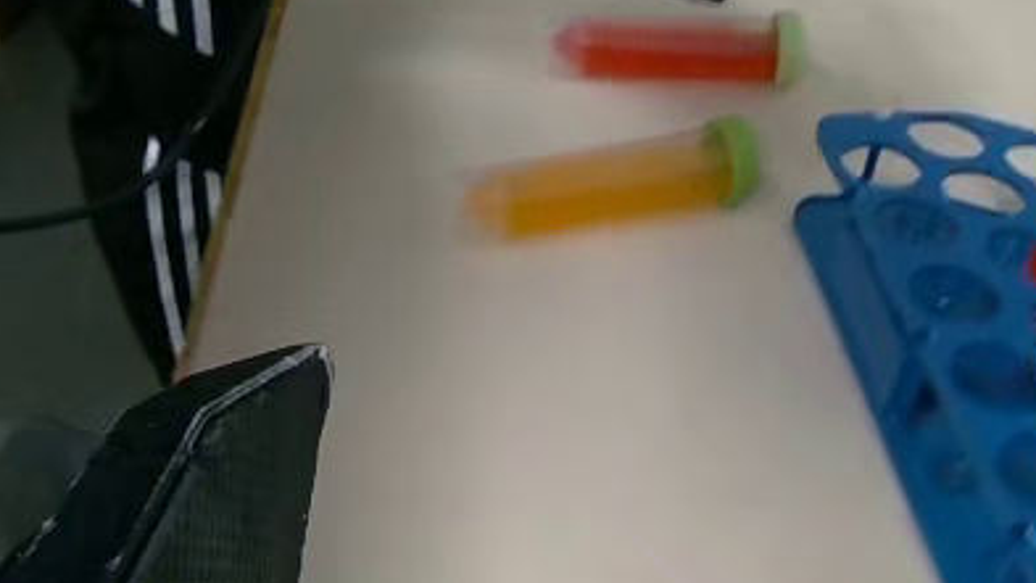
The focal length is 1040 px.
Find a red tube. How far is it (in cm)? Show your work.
Location: (678, 51)
Edges: (557, 50), (800, 50)
Apparent span = 800 - 557 = 243 px
Actual span ~ 11.2 cm
Depth = focal length * actual span / apparent span = 1040 * 11.2 / 243 = 47.9 cm
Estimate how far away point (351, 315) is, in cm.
36.0
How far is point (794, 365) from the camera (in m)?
0.352
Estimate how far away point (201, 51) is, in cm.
77.9
